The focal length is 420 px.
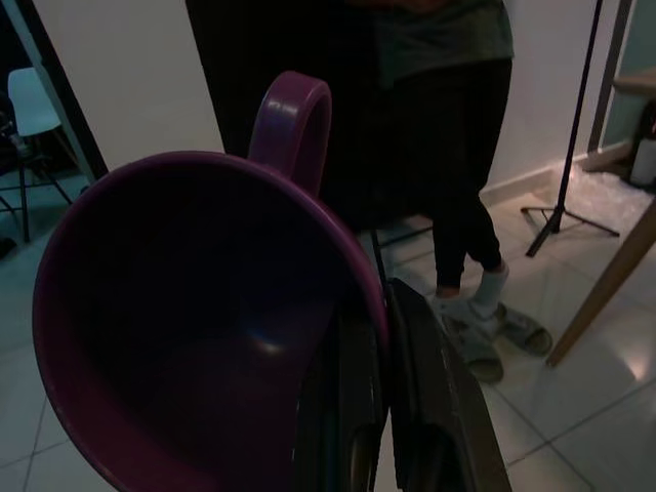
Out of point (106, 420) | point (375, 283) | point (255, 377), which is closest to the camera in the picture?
point (375, 283)

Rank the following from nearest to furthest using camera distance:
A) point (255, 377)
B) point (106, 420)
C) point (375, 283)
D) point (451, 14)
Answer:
point (375, 283), point (106, 420), point (255, 377), point (451, 14)

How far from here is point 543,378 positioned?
100.5 centimetres

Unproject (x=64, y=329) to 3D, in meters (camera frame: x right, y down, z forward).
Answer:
(-0.061, 0.021, 0.096)

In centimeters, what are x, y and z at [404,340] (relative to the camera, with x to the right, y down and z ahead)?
(1.4, 1.9, 7.6)

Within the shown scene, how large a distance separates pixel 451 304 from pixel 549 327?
0.902 feet

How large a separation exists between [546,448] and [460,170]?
2.073ft

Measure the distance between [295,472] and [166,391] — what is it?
0.072 m

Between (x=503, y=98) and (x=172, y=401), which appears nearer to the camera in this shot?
(x=172, y=401)

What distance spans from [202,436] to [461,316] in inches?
44.81

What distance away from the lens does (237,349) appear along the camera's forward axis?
0.135 metres

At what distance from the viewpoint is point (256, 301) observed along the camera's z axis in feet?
0.446

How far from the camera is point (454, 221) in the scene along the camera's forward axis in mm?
1059

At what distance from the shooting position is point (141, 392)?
0.115m

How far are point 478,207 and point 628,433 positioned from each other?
57.9 centimetres

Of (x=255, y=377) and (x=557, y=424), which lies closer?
(x=255, y=377)

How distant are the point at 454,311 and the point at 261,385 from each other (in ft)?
3.706

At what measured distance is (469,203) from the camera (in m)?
1.041

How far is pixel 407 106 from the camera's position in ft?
3.132

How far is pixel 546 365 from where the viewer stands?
1040 millimetres

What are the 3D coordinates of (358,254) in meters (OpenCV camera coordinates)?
(0.006, 0.003, 0.079)

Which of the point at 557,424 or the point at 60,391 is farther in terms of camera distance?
the point at 557,424

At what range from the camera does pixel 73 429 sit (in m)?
0.092
